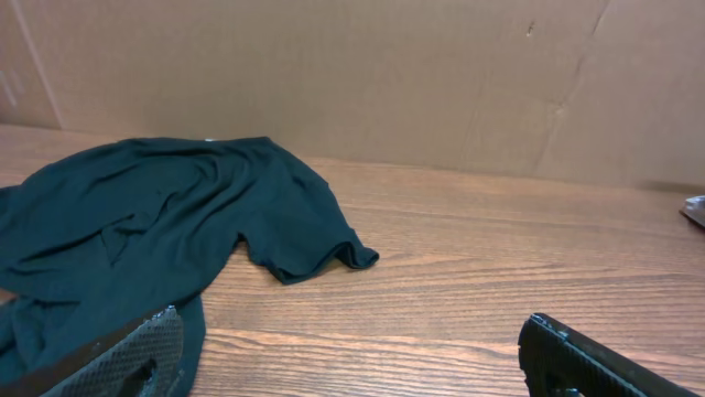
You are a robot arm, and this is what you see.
What is the projected distance from the fingertips to the black fabric near <126, 222> along the approach direction (millimetres)? Approximately 247 mm.
Sideways adjustment for the black fabric near <126, 222> (millimetres)? Looks like 235 mm to the left.
